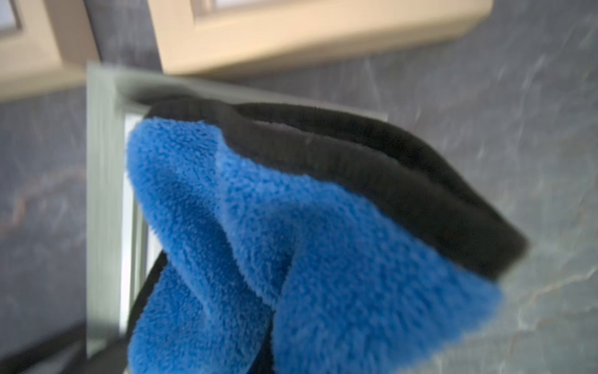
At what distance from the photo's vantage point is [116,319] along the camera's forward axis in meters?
0.126

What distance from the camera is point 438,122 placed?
0.113m

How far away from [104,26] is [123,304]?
0.487ft

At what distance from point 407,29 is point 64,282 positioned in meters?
0.248

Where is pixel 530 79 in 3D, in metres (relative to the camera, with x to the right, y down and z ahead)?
(0.120, -0.051, 0.108)

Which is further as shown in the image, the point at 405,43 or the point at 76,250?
the point at 76,250

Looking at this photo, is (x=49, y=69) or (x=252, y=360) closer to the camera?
(x=252, y=360)

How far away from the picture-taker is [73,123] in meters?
0.120

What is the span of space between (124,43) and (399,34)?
0.142 m

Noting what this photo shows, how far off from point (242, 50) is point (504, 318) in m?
0.207

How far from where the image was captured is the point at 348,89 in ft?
0.367

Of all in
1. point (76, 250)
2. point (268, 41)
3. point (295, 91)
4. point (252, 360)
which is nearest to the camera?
point (252, 360)

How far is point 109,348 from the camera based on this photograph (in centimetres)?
11.6

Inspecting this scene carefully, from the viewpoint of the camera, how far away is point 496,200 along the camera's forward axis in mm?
118

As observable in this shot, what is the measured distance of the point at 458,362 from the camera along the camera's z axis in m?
0.136

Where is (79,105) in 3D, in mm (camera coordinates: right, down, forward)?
(-124, -42, 119)

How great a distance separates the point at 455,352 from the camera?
13.5 centimetres
